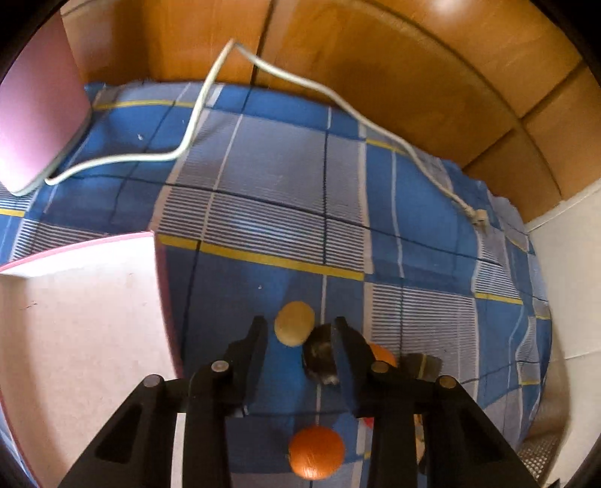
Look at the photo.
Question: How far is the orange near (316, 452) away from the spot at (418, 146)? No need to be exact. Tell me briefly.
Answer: ~40 centimetres

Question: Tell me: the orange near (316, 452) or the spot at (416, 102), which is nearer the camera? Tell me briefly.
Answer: The orange near (316, 452) is nearer the lens.

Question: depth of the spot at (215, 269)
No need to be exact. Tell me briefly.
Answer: Around 15 centimetres.

